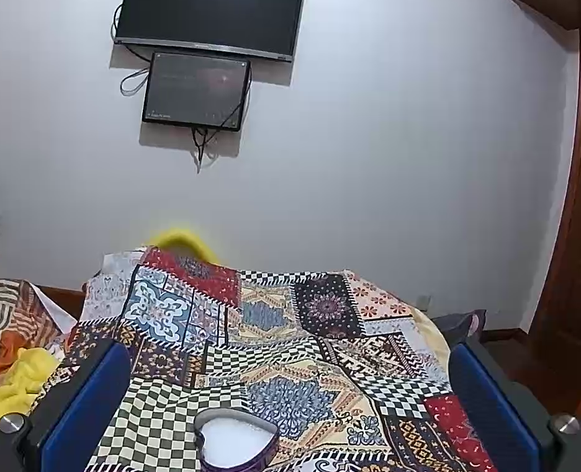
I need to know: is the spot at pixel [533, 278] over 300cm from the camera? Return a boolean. False
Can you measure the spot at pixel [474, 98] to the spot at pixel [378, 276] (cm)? About 102.4cm.
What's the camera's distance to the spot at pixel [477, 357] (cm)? About 9.6cm.
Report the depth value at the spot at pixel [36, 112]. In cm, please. About 130.8cm.
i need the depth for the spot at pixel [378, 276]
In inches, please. About 71.1in.
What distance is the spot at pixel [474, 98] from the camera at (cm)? About 167.1cm.
